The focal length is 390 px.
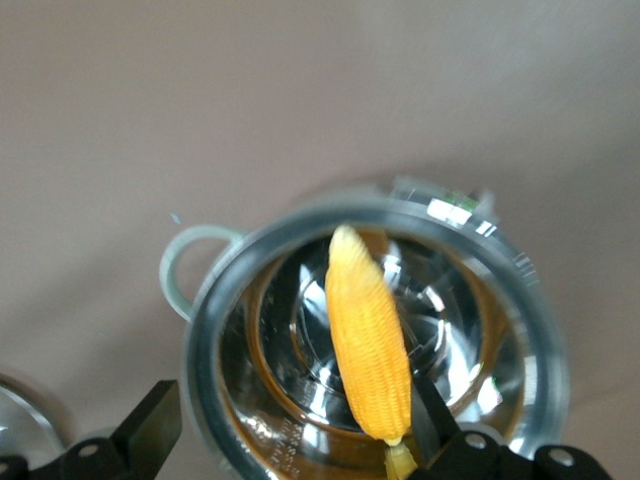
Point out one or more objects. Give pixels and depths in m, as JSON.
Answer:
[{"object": "pot", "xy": [525, 289], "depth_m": 0.224}, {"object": "corn", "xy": [368, 340], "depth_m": 0.245}]

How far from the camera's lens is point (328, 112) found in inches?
13.39

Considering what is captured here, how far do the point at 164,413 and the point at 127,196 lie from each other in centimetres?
30.5

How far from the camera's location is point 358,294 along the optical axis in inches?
9.34

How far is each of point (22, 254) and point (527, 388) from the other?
48.7 cm

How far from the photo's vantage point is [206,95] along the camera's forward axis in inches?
13.93

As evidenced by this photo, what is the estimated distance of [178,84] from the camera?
355 millimetres

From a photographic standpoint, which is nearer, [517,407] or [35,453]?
[517,407]

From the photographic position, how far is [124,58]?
35.7 centimetres

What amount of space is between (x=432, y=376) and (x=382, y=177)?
0.582 feet

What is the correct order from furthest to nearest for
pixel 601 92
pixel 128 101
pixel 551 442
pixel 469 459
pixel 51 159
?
1. pixel 51 159
2. pixel 128 101
3. pixel 601 92
4. pixel 551 442
5. pixel 469 459

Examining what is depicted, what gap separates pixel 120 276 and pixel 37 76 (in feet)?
0.68

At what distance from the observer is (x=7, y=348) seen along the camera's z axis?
1.463ft

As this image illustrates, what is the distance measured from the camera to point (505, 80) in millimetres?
313

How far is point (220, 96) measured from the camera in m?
0.35

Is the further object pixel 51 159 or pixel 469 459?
pixel 51 159

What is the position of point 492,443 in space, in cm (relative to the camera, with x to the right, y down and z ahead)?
(4.6, 5.4, 10.2)

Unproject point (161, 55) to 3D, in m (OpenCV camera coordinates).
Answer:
(-0.143, -0.166, 0.351)
